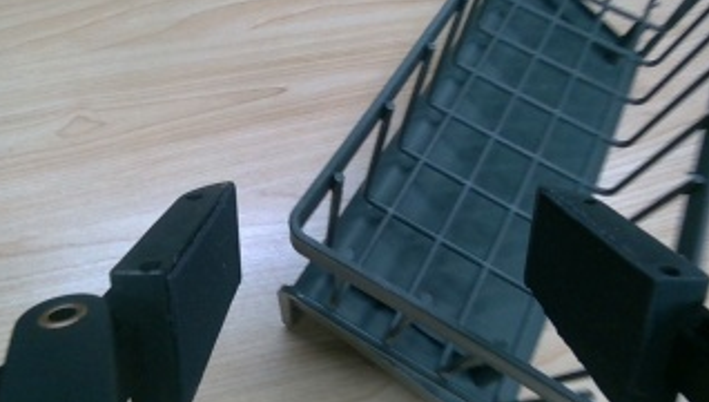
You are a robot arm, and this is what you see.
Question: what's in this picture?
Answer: a dark wire rack with a solid tray under it sits on a light wood-grain surface, with two black gripper fingers in the foreground.

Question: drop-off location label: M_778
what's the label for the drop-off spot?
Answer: M_778

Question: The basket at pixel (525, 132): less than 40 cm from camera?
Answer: Yes.

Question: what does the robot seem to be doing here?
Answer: maybe reaching for a wire rack

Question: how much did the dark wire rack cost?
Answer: i can't tell its price from the photo.

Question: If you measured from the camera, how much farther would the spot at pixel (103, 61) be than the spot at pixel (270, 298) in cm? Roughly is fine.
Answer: 4 cm.

